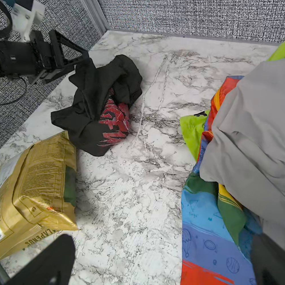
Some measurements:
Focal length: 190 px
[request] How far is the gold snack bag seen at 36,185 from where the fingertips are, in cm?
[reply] My estimate: 34.6 cm.
